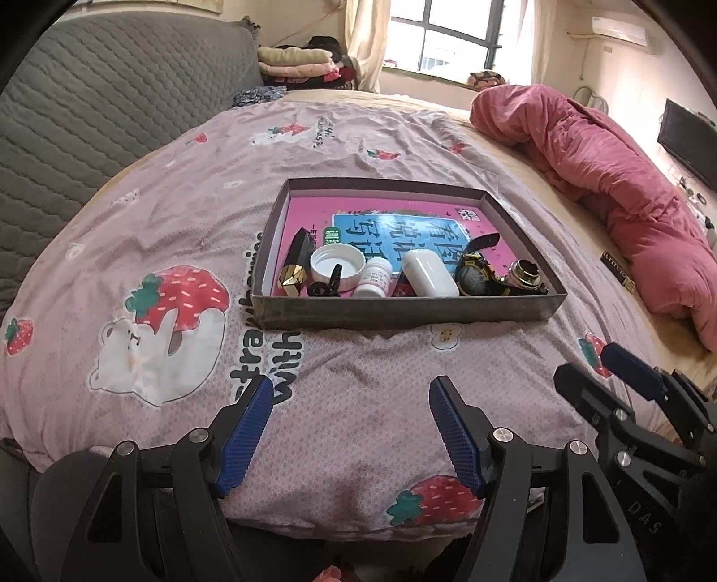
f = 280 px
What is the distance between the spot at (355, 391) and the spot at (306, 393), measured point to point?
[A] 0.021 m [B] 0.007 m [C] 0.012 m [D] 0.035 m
D
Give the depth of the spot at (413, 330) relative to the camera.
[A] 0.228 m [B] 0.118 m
A
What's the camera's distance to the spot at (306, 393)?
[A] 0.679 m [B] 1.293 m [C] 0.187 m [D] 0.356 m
C
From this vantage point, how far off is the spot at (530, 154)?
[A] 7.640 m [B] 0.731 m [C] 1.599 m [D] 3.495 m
B
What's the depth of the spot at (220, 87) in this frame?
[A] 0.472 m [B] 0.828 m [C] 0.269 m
B
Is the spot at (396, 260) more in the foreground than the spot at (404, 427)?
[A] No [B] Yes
A
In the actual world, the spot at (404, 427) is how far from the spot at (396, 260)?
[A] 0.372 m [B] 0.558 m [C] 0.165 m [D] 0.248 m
C
